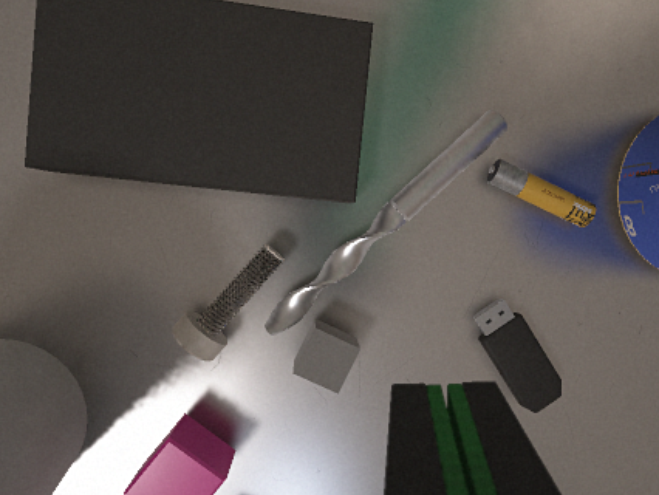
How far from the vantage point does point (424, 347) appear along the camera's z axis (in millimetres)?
215

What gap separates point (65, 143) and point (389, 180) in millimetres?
114

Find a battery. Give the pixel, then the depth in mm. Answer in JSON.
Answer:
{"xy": [540, 194], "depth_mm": 203}

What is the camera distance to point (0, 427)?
0.501 feet

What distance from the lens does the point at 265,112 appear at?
188 mm

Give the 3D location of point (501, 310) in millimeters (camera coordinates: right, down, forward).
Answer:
(69, 25, 209)

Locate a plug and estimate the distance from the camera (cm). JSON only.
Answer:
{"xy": [519, 356], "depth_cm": 20.9}

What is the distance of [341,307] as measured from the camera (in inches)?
8.39

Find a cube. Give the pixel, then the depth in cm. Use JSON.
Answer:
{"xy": [181, 474], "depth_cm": 19.0}

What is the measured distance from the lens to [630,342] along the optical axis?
0.218 m

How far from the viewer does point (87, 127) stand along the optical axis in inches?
7.34

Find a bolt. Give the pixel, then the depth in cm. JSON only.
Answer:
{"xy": [209, 325], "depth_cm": 19.8}

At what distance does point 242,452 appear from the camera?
0.215 metres

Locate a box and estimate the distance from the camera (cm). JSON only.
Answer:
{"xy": [195, 92], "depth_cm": 18.7}

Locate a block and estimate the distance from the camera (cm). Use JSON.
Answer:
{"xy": [327, 356], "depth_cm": 19.5}

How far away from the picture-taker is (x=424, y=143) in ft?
0.691

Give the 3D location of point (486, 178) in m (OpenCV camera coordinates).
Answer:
(0.064, -0.028, 0.212)
